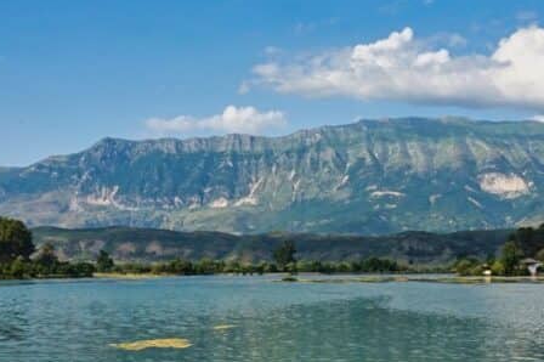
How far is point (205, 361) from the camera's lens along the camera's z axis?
69342 millimetres

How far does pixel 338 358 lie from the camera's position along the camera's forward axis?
70.4m

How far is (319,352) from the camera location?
75.5 m

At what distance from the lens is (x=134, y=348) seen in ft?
263

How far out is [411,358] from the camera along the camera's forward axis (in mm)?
70205

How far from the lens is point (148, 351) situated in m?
77.0
